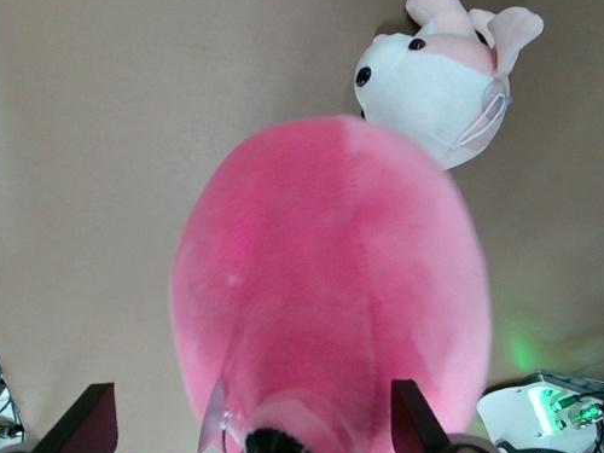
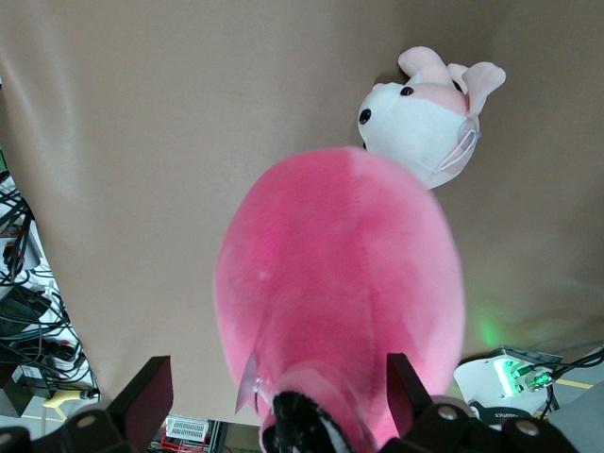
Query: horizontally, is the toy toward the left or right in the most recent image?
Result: right
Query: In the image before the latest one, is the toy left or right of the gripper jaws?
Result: right
